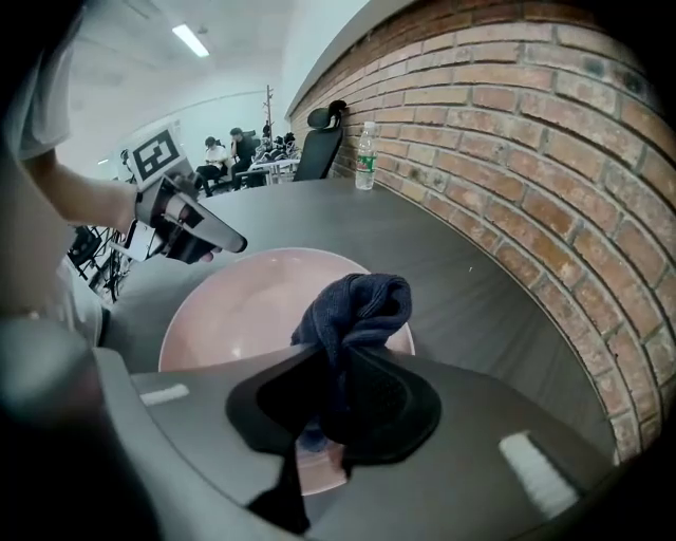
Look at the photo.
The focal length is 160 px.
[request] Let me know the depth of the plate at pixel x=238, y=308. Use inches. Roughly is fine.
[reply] 7
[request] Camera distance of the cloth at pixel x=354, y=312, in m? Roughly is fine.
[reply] 0.10
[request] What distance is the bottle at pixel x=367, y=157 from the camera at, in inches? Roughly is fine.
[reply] 19
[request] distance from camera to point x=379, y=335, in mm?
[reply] 97
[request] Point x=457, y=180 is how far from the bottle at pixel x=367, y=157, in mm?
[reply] 296
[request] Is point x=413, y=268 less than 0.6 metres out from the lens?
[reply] yep
